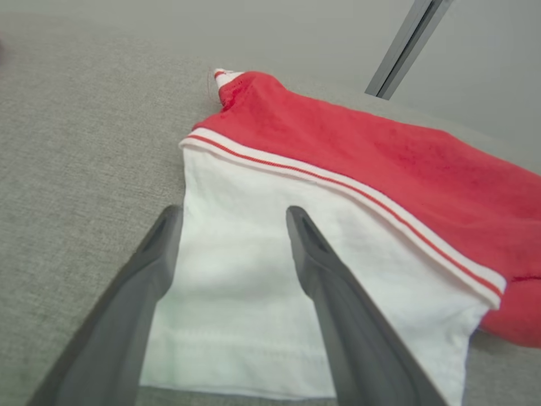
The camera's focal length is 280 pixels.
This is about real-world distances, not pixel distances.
[request] Quick check: how far is the spot at 275,194 from the spot at 330,126? Reply in plain English.
[reply] The spot at 275,194 and the spot at 330,126 are 7.4 centimetres apart.
[request] How far is the spot at 160,257 from me, looking through this camera? Reply in plain English.
[reply] The spot at 160,257 appears at a camera distance of 7.7 centimetres.
[request] Distance of the spot at 275,194 from the lens? Reply in plain English.
[reply] The camera sees the spot at 275,194 at a depth of 13.9 centimetres.
[request] Of the spot at 330,126 and the spot at 477,96, which one is farther from the camera? Reply in plain English.
[reply] Comparing the spot at 330,126 and the spot at 477,96, the more distant object is the spot at 477,96.
[request] At what distance from the camera does the spot at 464,16 appear? Reply in plain English.
[reply] Relative to the camera, the spot at 464,16 sits at a depth of 54.8 centimetres.
[request] What's the length of the vector from the spot at 477,96 to the spot at 464,16? Reply in plain English.
[reply] The spot at 477,96 and the spot at 464,16 sit about 18.6 centimetres from each other.
